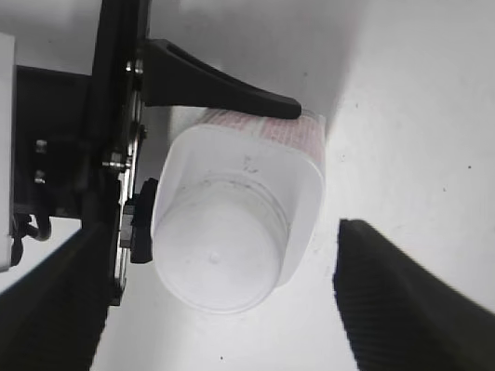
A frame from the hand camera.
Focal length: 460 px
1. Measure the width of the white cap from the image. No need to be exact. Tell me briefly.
The estimated width of the white cap is 37 mm.
